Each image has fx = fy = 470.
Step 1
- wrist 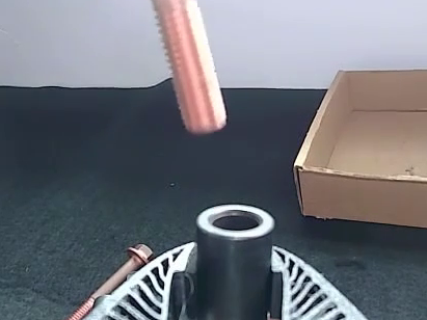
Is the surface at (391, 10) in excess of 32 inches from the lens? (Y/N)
N.
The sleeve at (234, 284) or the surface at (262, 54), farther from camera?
The surface at (262, 54).
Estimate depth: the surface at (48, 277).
13.2 inches.
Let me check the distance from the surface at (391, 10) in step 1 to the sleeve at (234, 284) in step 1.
13.9 inches.
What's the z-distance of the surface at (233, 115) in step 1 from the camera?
18.8 inches.
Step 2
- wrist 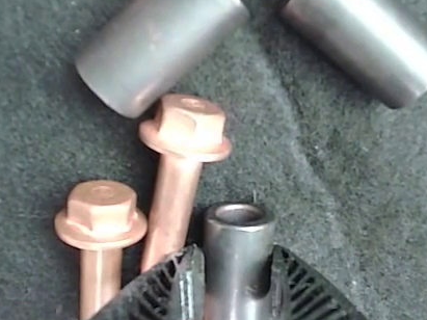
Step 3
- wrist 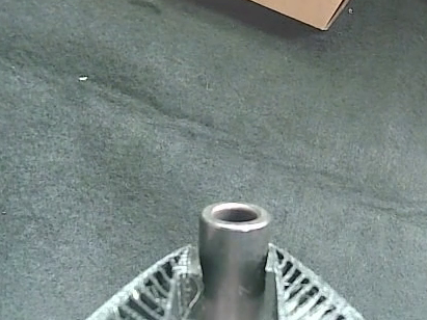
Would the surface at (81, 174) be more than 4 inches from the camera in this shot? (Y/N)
Y.
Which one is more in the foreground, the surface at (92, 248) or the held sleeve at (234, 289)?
The held sleeve at (234, 289).
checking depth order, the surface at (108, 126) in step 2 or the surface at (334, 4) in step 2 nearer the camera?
The surface at (334, 4) in step 2.
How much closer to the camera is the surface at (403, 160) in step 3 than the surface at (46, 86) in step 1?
12.8 inches.
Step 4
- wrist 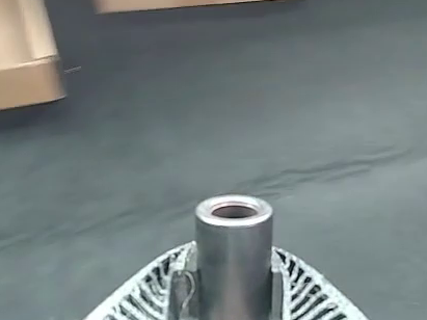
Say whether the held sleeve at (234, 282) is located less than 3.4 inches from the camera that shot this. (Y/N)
N.
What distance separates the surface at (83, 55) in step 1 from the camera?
22.0 inches.
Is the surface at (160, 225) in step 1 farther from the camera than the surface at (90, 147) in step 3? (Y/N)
Y.
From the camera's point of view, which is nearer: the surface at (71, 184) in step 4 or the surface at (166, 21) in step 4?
The surface at (71, 184) in step 4.
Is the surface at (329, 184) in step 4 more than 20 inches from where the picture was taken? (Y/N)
N.
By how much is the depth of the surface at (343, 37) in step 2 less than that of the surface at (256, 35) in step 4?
11.8 inches.
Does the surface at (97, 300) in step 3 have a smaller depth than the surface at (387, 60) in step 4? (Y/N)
Y.
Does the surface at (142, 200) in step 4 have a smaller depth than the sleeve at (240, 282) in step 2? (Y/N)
N.
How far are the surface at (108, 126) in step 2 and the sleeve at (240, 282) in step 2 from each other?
2.1 inches.
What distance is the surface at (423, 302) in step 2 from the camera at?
5.5 inches.
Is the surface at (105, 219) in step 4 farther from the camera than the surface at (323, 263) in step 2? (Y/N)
Y.
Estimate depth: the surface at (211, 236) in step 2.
4.7 inches.
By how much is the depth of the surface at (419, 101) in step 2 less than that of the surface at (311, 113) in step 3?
6.6 inches.
